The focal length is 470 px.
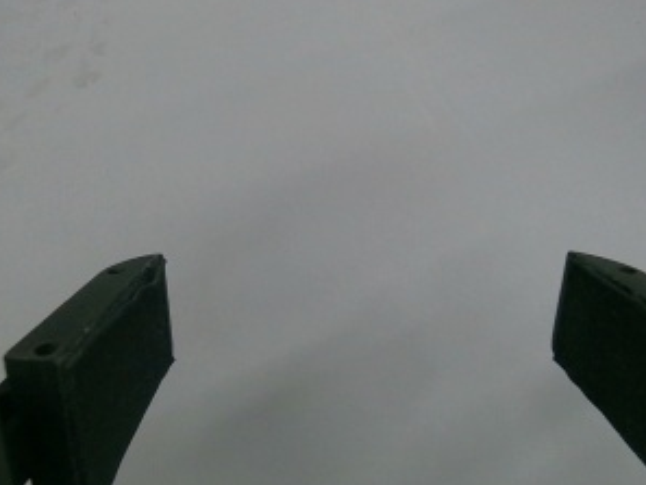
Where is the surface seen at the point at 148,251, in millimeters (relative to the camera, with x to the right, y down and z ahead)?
(-59, 3, 158)

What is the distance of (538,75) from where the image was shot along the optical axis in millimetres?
193

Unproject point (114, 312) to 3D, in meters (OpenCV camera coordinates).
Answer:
(-0.033, 0.011, 0.074)

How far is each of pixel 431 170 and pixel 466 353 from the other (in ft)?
0.22

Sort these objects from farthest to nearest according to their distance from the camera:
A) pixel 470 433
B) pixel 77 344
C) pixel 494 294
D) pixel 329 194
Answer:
pixel 329 194, pixel 494 294, pixel 470 433, pixel 77 344

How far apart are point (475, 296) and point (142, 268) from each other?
0.316 ft

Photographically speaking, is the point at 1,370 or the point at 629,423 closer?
the point at 629,423

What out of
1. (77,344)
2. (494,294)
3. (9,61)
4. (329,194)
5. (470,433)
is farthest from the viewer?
(9,61)

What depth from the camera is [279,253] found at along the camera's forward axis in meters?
0.15

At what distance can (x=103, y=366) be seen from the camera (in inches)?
2.74

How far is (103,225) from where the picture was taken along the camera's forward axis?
16.6cm

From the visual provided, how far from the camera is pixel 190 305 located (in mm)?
146

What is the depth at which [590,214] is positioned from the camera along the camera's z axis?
155 mm

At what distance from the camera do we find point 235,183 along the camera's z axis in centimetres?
17.2

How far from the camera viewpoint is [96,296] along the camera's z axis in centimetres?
7.7

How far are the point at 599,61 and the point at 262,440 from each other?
0.634ft

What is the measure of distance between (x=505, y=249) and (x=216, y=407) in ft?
0.33

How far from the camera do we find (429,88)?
193mm

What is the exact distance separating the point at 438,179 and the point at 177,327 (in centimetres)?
10.0

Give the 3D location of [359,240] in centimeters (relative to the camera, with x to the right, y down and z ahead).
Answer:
(1.2, -0.1, 15.5)

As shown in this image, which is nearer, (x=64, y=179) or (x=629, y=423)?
(x=629, y=423)

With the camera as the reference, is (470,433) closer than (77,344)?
No

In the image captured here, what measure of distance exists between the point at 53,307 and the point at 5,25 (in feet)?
0.60
